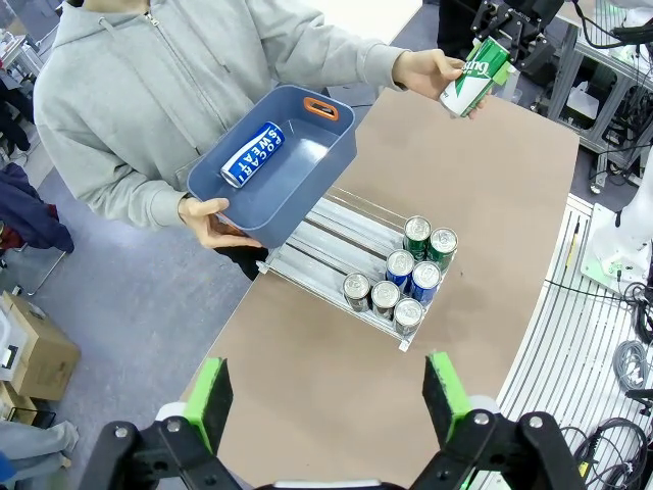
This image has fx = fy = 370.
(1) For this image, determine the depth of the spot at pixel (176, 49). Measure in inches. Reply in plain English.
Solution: The distance from the camera to the spot at pixel (176, 49) is 21.1 in.
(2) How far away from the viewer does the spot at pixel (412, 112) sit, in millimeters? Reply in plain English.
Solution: The estimated depth of the spot at pixel (412, 112) from the camera is 964 mm.
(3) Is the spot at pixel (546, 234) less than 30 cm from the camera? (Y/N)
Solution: N
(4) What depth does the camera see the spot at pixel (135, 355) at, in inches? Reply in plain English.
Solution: From the lens, the spot at pixel (135, 355) is about 68.1 in away.
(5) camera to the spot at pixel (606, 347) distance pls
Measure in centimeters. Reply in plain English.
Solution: The spot at pixel (606, 347) has a depth from the camera of 75.8 cm.
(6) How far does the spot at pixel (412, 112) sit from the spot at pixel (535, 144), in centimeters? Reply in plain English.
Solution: The vector from the spot at pixel (535, 144) to the spot at pixel (412, 112) has a length of 35.7 cm.
